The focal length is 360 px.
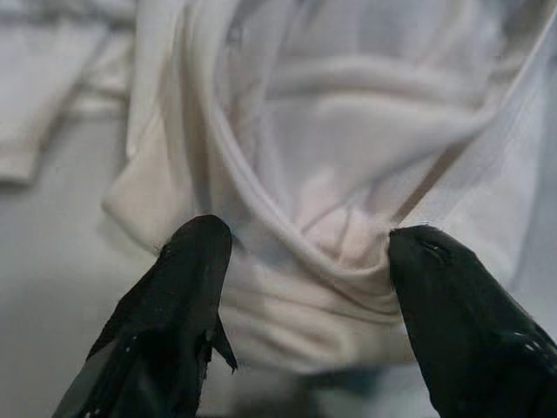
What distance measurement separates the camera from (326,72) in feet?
0.340

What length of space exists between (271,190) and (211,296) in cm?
3.8

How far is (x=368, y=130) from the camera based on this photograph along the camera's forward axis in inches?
4.24

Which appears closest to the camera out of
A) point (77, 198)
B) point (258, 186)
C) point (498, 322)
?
point (498, 322)

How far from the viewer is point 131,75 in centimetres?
14.1

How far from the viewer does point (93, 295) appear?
0.387 feet

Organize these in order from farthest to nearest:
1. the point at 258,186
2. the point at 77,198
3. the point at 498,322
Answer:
the point at 77,198 > the point at 258,186 > the point at 498,322

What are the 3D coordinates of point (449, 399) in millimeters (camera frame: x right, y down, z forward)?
(33, 37, 68)

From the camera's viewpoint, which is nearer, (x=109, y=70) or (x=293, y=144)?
(x=293, y=144)

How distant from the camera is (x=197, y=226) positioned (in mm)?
88

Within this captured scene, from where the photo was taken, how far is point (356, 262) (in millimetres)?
103

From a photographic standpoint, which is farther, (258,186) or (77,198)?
(77,198)

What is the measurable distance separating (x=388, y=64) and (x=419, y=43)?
0.015m

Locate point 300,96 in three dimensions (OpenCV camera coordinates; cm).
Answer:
(0.6, -3.3, 10.3)

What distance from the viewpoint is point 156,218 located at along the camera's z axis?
4.40 inches

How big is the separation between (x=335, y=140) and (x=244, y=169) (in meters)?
0.030

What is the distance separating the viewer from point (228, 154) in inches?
3.81

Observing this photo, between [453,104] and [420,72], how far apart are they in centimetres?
1.5

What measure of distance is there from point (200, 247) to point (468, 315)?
0.186 feet

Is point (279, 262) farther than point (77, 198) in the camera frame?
No

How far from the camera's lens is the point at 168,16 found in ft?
0.407

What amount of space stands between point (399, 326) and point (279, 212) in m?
0.047

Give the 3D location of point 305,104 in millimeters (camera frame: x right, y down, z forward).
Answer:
(7, -31, 104)
